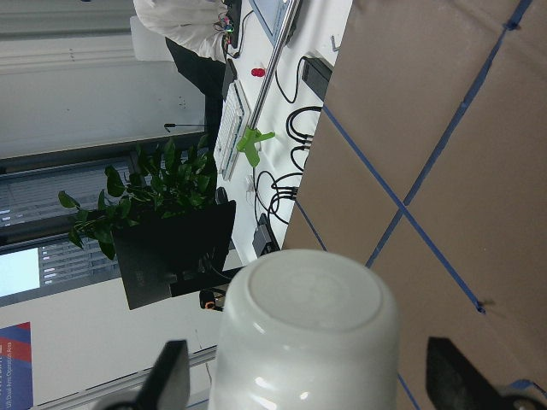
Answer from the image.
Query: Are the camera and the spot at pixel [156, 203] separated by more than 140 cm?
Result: Yep.
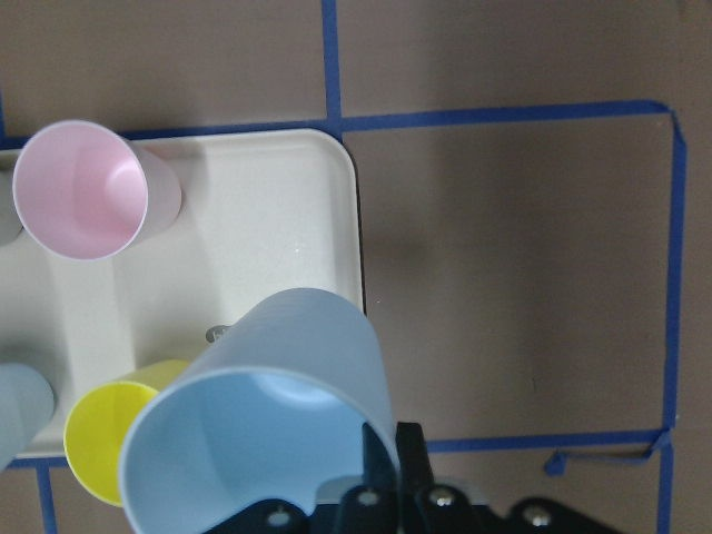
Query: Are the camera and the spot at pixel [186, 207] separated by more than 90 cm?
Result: Nope.
